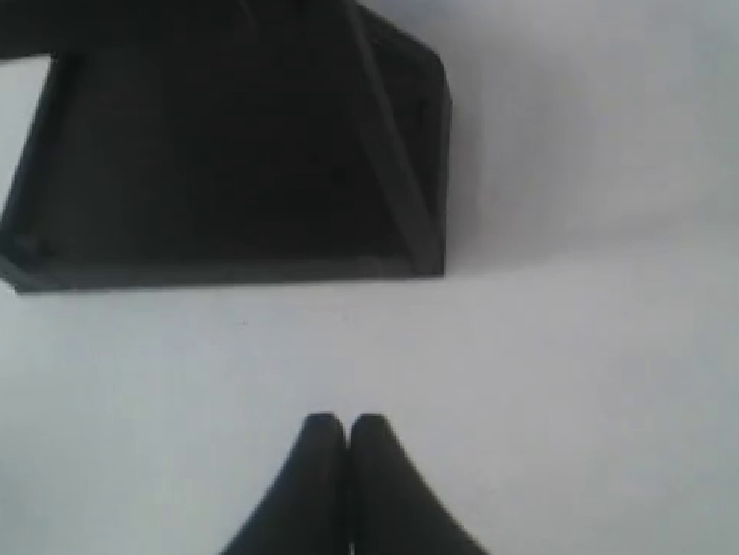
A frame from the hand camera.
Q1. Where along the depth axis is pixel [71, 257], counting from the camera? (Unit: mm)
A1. About 383mm.

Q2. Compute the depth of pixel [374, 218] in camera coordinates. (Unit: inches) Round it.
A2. 13in from the camera.

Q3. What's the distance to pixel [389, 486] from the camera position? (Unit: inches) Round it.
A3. That's 4in.

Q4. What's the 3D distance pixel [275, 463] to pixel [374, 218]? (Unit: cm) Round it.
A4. Best guess: 12cm.

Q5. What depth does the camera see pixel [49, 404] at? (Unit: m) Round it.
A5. 0.36m or so.

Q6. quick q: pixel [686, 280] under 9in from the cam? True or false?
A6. false

